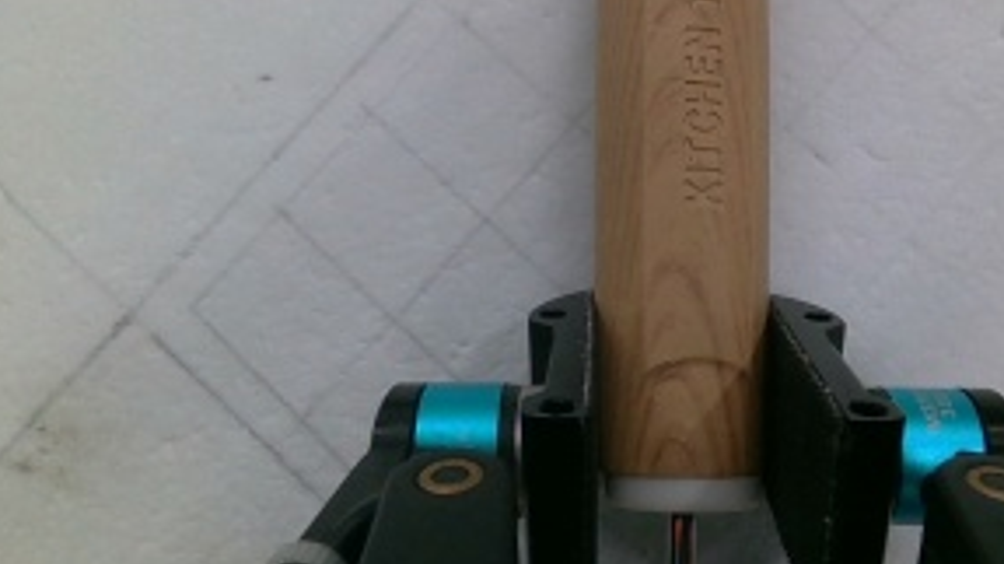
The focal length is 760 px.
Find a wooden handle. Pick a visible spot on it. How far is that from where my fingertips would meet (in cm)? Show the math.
Where the fingertips would meet: at (670, 376), depth ≈ 11.4 cm
Wooden handle: at (683, 29), depth ≈ 8.5 cm
Forward = object depth - fingertip depth = 8.5 - 11.4 = -2.9 cm
Right of the fingertips ≈ -0.1 cm
Down from the fingertips ≈ -4.1 cm
Distance = √(forward² + right² + down²) = √((-2.9)² + (-0.1)² + (-4.1)²) = 5.0 cm
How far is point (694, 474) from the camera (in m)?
0.083
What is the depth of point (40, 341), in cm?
11.4
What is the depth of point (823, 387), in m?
0.073
